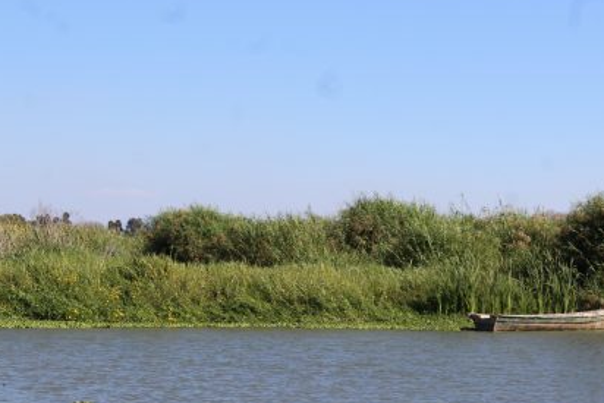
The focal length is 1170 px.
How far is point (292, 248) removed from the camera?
37218mm

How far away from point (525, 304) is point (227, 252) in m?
13.4

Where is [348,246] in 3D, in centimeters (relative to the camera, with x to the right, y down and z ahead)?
(150, 148, 3804)

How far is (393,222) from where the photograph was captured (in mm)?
38959

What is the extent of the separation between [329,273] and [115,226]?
25052mm

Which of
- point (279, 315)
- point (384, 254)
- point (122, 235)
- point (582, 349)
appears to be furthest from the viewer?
point (122, 235)

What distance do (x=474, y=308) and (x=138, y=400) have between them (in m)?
14.2

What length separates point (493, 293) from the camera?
2901 cm

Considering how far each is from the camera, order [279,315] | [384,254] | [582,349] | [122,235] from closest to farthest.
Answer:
[582,349]
[279,315]
[384,254]
[122,235]

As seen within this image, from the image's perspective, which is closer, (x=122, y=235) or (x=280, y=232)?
(x=280, y=232)

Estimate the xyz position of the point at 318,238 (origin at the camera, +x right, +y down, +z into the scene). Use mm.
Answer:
(549, 1194, 38156)

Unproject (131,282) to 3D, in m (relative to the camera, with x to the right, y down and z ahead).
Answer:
(-4.21, 1.99, 29.08)

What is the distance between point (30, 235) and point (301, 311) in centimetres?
1425

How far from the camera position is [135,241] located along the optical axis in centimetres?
4477

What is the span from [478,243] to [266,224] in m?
7.90

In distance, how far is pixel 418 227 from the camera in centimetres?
3648

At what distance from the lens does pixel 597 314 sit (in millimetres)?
26197

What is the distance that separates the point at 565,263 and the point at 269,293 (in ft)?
27.6

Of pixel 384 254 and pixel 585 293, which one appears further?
pixel 384 254

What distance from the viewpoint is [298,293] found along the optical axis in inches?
1123

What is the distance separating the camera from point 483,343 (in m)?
23.3

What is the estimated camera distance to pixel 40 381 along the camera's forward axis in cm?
1762

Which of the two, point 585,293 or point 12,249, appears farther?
point 12,249
